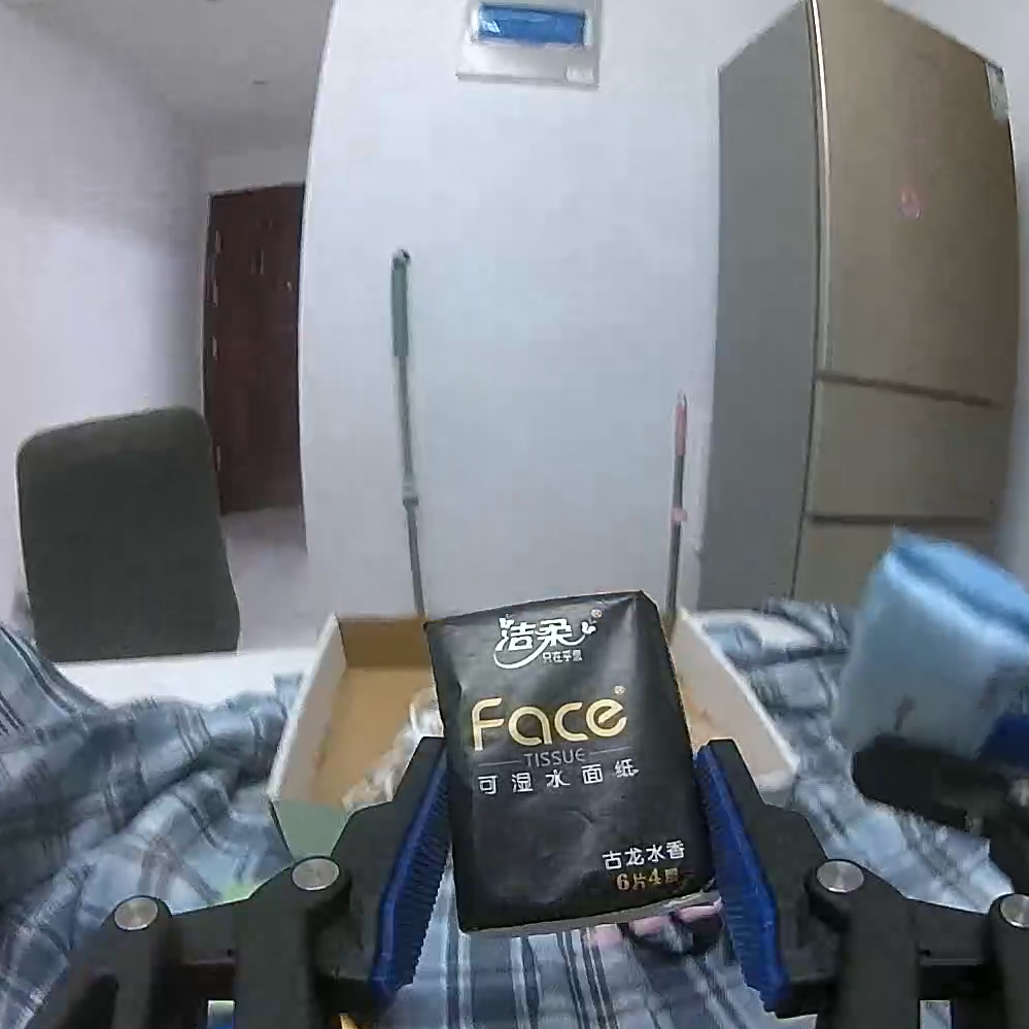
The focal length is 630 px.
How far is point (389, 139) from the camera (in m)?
1.10
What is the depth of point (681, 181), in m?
1.25
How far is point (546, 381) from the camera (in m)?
1.37
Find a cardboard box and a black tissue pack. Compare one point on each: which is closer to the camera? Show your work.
Cardboard box: pixel (351, 711), depth ≈ 36.9 cm
Black tissue pack: pixel (569, 752), depth ≈ 11.3 cm
Depths: 11.3 < 36.9
Answer: black tissue pack
